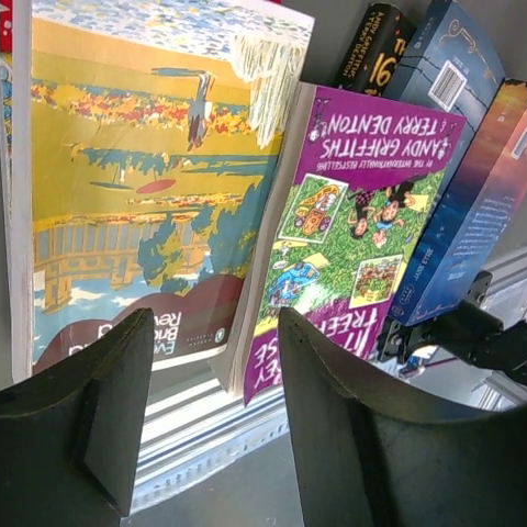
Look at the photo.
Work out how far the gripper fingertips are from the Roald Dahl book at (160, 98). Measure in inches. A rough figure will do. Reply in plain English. Measured at the fingertips, my distance to the Roald Dahl book at (160, 98) is 4in.
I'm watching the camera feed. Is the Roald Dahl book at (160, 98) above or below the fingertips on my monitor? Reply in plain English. In the shot, the Roald Dahl book at (160, 98) is above the fingertips.
